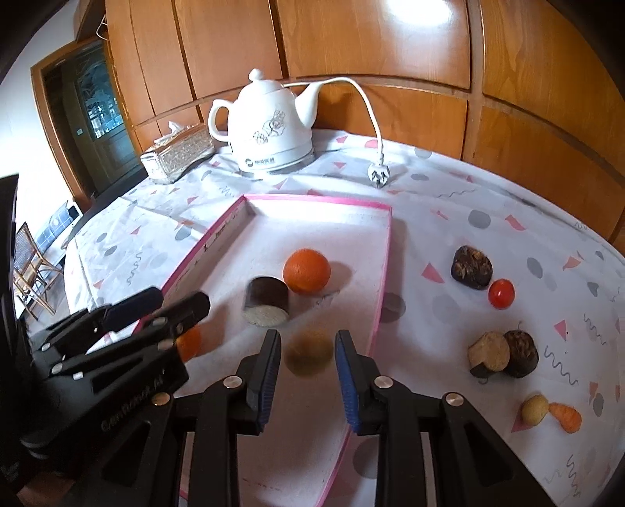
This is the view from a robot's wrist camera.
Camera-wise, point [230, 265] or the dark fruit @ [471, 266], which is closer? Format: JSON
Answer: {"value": "dark fruit @ [471, 266]"}
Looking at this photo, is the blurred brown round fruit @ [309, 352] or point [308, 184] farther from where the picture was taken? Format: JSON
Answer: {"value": "point [308, 184]"}
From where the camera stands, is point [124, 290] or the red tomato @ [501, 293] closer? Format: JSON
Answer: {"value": "red tomato @ [501, 293]"}
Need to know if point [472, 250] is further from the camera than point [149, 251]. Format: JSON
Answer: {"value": false}
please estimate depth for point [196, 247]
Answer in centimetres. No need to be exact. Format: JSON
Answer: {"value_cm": 23}
